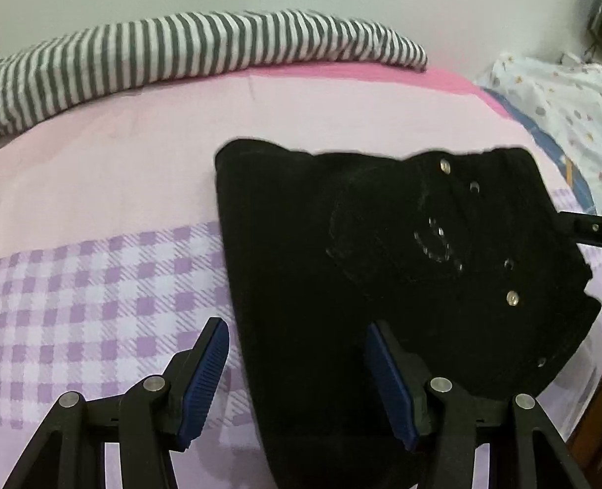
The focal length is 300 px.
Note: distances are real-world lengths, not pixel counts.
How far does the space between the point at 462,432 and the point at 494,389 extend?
111mm

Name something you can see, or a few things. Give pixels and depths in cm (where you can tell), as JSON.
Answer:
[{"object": "white dotted pillow", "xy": [581, 118]}, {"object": "black pants", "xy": [344, 306], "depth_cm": 14.4}]

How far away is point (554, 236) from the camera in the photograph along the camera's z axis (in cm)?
17.9

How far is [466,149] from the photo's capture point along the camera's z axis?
13.34 inches

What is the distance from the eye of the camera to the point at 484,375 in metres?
0.135

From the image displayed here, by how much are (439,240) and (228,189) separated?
0.130 m

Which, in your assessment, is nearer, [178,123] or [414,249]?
[414,249]

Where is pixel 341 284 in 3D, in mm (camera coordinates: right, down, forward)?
(20, 20, 150)

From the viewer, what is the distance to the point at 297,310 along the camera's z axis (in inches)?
5.53

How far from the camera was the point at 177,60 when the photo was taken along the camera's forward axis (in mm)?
308

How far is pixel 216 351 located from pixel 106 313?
0.108 metres

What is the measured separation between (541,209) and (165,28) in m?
0.452

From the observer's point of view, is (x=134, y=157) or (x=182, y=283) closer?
(x=182, y=283)

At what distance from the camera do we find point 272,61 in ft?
1.251

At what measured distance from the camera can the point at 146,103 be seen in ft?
0.996

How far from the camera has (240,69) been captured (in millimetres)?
372

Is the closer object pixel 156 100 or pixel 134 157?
pixel 134 157

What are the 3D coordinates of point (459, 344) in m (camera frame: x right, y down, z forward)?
(0.086, 0.054, 0.144)
